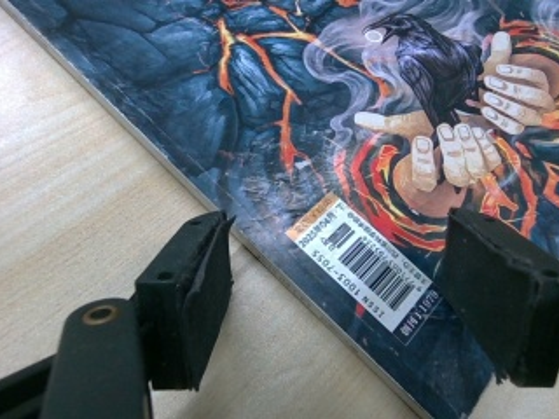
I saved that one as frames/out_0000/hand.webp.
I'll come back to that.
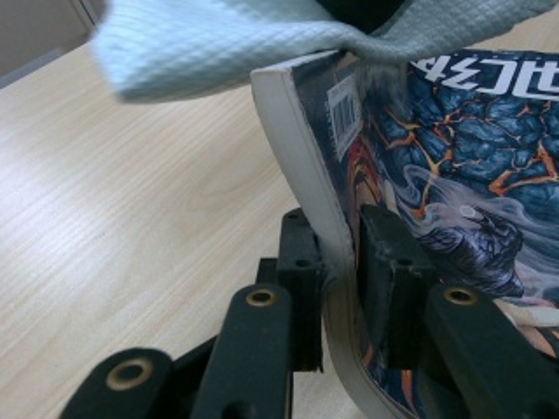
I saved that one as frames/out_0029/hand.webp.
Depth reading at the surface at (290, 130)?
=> From the viewpoint of this photo, the surface at (290, 130) is 7.7 centimeters away.
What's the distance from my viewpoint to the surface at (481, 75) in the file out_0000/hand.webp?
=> The surface at (481, 75) in the file out_0000/hand.webp sits 14.1 centimeters from the camera.
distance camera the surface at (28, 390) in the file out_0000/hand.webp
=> Seen from the camera, the surface at (28, 390) in the file out_0000/hand.webp lies at a depth of 6.1 centimeters.
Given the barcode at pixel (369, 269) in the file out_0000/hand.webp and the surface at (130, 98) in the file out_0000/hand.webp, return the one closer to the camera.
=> Between the barcode at pixel (369, 269) in the file out_0000/hand.webp and the surface at (130, 98) in the file out_0000/hand.webp, the one more in the foreground is the barcode at pixel (369, 269) in the file out_0000/hand.webp.
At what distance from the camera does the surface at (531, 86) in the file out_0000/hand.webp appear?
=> The surface at (531, 86) in the file out_0000/hand.webp sits 14.1 centimeters from the camera.
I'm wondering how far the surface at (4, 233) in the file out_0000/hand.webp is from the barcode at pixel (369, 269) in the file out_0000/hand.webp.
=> The distance from the barcode at pixel (369, 269) in the file out_0000/hand.webp to the surface at (4, 233) in the file out_0000/hand.webp is 10.8 centimeters.
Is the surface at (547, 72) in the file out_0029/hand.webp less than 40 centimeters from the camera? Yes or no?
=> Yes
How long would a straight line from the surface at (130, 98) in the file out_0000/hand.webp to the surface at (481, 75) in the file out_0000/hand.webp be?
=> Going straight from the surface at (130, 98) in the file out_0000/hand.webp to the surface at (481, 75) in the file out_0000/hand.webp covers 13.1 centimeters.
